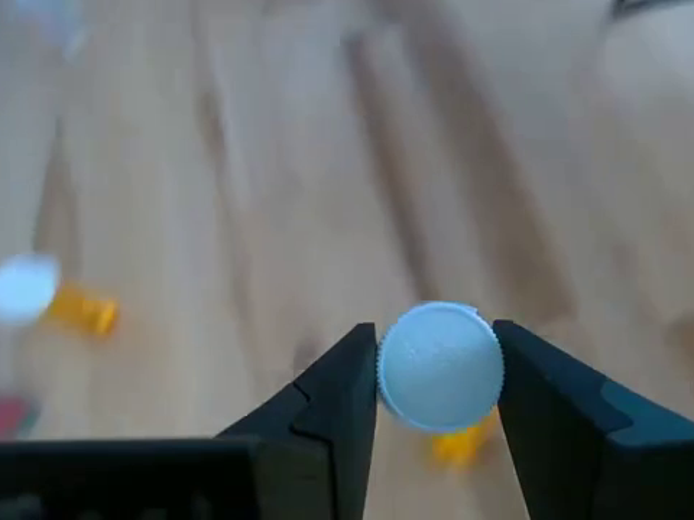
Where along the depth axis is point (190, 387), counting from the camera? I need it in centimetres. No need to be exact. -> ~26 cm
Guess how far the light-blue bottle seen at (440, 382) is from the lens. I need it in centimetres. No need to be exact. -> ~9 cm
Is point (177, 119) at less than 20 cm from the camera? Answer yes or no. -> No
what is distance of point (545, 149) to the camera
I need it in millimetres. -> ~286 mm
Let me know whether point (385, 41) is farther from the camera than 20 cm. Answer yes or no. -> Yes
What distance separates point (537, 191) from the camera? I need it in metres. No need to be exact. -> ~0.28 m
